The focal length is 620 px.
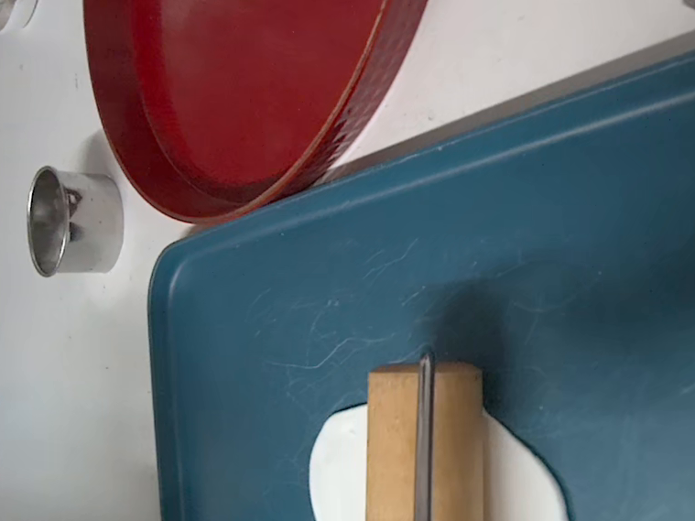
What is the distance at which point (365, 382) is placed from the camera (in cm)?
27.2

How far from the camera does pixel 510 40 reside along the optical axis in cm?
21.9

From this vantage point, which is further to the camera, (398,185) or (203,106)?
(203,106)

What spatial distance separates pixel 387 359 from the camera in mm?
262

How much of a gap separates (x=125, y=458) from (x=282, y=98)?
27.2 centimetres

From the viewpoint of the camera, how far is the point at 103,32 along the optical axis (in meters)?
0.437

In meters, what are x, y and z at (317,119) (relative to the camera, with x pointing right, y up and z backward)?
(-0.010, 0.062, -0.298)

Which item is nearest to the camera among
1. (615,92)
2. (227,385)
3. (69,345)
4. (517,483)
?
(615,92)

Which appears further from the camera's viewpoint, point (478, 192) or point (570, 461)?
point (478, 192)

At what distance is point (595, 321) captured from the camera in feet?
0.619

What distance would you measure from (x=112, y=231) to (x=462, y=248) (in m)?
0.305

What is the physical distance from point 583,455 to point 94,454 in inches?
16.08

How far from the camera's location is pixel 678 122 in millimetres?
167

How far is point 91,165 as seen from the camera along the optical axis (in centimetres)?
50.9

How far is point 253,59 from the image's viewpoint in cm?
33.9

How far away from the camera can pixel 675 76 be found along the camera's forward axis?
164mm

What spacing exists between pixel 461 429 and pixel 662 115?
110mm

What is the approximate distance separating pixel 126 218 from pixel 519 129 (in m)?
0.330

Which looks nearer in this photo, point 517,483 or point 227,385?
point 517,483

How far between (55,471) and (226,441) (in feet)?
0.896

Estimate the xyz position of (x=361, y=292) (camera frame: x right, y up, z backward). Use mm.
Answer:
(9, -13, -274)

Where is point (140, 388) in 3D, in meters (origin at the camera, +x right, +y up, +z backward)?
(-0.129, -0.078, -0.448)

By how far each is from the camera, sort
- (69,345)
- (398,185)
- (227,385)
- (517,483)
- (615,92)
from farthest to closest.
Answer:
(69,345) → (227,385) → (398,185) → (517,483) → (615,92)
